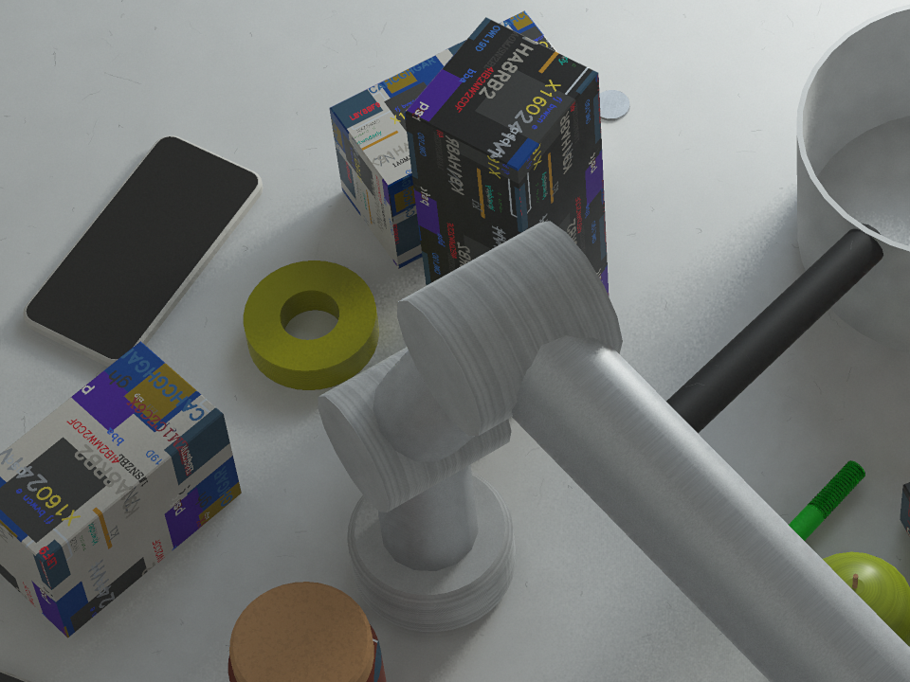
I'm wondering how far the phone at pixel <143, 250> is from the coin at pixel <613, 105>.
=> 0.27m.
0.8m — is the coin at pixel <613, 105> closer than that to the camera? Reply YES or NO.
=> NO.
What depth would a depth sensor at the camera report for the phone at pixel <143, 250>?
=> 1.81m.
